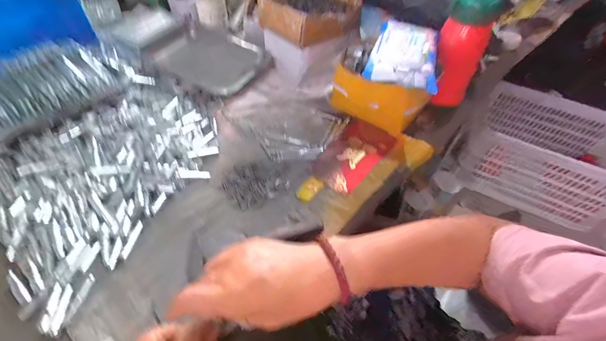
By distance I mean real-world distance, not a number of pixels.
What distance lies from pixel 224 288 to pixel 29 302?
0.274 meters

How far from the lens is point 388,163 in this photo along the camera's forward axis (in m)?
0.488

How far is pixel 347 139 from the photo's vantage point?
20.35 inches

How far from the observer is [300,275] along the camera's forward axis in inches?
10.25

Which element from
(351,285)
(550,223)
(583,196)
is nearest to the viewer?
(351,285)

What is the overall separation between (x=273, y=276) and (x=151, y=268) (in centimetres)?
21.2

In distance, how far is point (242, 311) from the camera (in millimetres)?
243

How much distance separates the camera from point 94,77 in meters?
0.518

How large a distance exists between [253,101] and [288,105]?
73 mm

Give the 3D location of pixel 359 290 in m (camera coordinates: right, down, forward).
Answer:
(0.055, 0.117, 0.282)

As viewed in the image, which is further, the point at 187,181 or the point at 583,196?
the point at 583,196

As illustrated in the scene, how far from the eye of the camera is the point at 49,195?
0.407 metres

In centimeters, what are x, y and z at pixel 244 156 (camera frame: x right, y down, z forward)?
(-10.0, -2.3, 49.4)

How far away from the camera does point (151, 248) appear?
388 mm

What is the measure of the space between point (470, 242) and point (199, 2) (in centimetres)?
73.0

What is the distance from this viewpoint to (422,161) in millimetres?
528

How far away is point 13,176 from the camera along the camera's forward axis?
1.414ft

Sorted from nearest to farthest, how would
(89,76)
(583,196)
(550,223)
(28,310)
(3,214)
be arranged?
1. (28,310)
2. (3,214)
3. (89,76)
4. (583,196)
5. (550,223)

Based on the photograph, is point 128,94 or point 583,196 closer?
point 128,94

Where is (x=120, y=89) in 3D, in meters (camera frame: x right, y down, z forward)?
(-0.338, -0.150, 0.535)

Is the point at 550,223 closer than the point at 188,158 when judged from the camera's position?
No

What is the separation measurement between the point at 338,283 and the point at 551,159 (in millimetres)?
1188

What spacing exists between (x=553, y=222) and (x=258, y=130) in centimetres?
139.9
